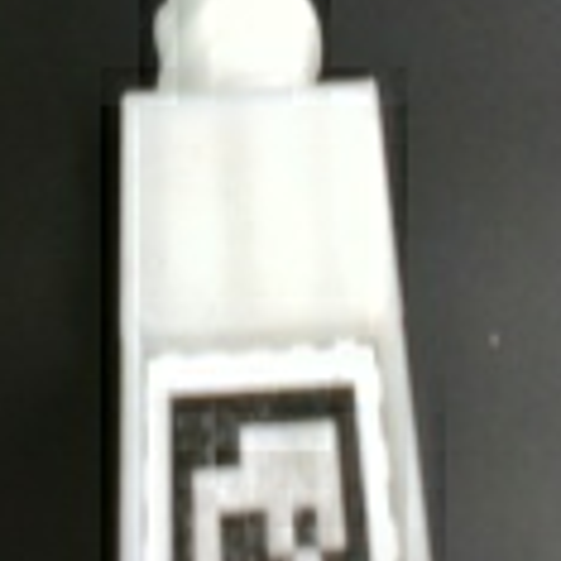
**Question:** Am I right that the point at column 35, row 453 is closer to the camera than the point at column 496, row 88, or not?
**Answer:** yes

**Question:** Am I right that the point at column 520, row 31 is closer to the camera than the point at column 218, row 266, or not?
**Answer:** no

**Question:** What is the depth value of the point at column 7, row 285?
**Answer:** approx. 0.113 metres

